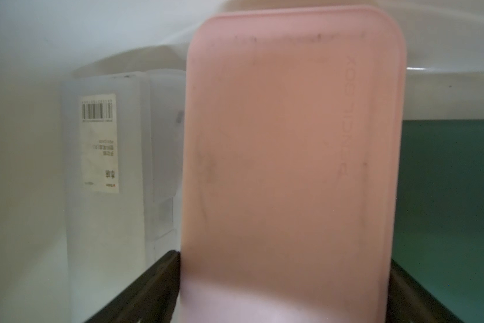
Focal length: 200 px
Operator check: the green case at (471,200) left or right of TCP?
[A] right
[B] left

[A]

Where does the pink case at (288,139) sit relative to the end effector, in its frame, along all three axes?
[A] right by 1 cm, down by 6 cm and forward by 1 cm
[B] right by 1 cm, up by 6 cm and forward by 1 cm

[B]

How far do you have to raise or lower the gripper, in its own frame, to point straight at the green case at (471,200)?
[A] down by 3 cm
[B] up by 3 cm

[B]

